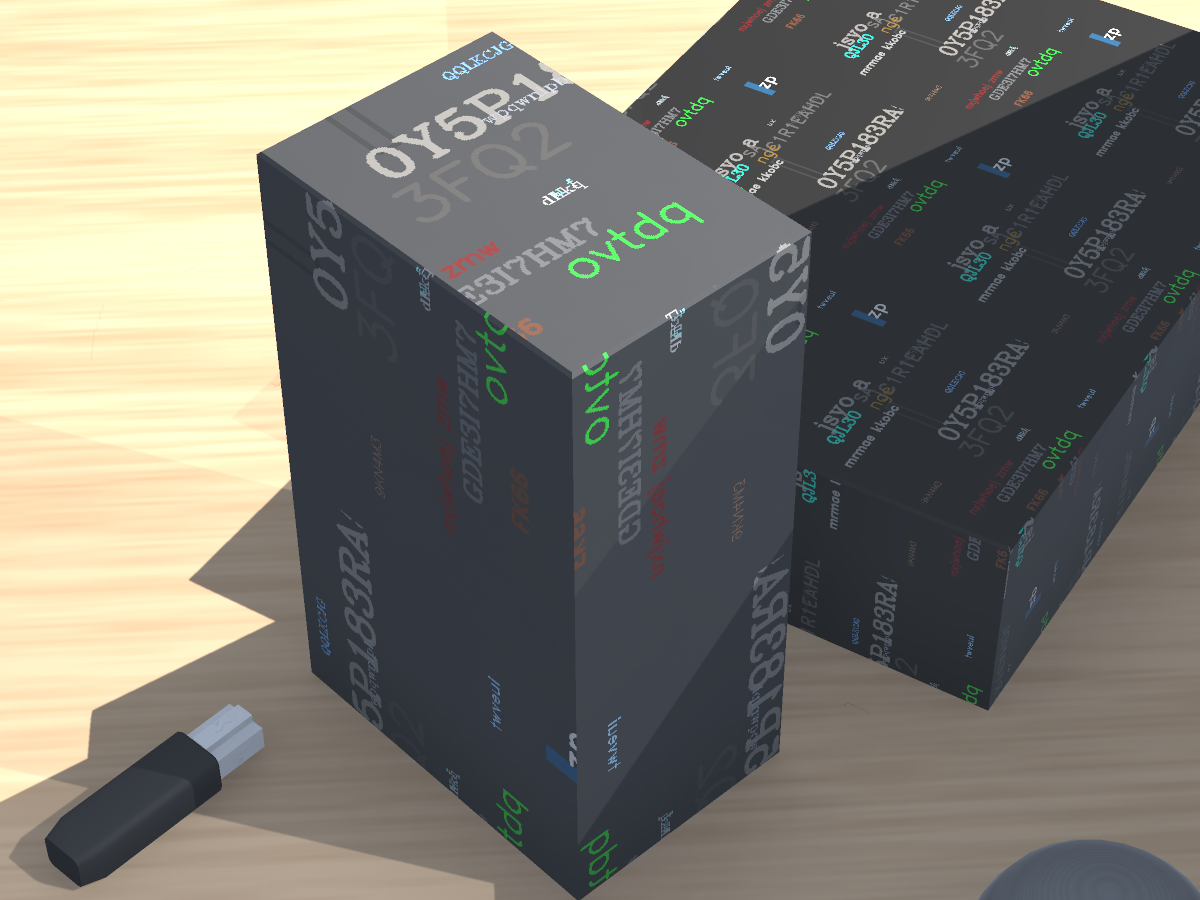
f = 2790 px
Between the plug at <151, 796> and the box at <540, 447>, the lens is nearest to the box.
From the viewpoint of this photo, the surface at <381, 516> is 0.618 m away.
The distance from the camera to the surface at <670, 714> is 0.623 m.
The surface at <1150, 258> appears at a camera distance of 0.720 m.
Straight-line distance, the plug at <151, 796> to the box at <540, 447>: 0.155 m.
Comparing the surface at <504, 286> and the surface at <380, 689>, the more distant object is the surface at <380, 689>.
